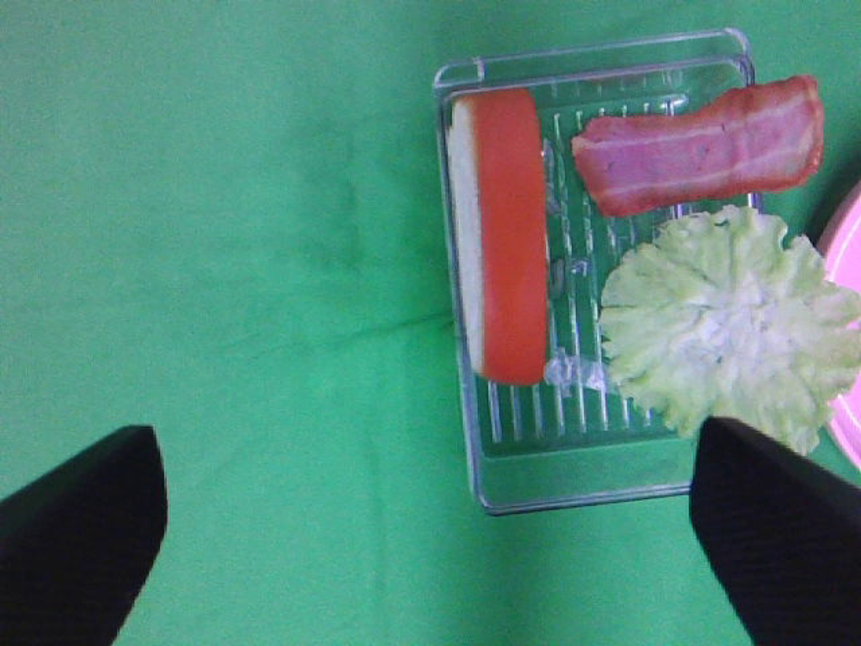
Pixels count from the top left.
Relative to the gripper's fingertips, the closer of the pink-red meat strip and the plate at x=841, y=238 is the pink-red meat strip.
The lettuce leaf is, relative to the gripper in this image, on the right.
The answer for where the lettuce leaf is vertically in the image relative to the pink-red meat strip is down.
